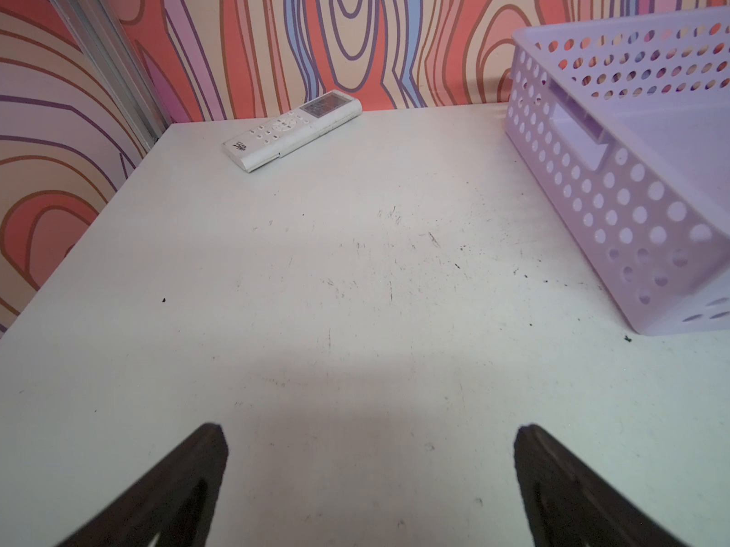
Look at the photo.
Prompt: How far off is the white remote control near (294, 128) from whoever took this picture?
Response: About 333mm from the camera.

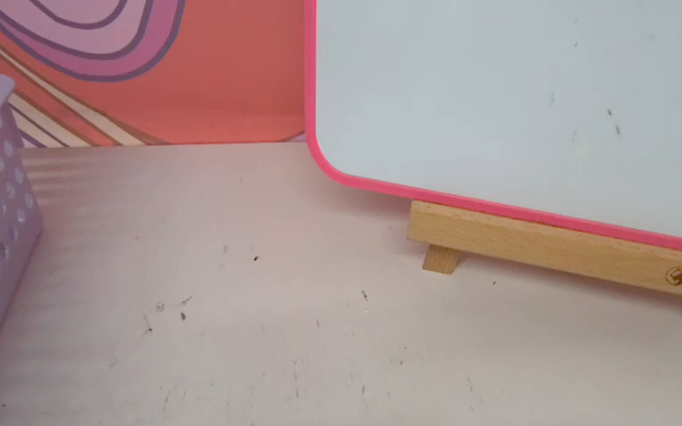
Prompt: How far off is the pink-edged whiteboard near (638, 27) from whoever took this picture?
Response: About 197mm from the camera.

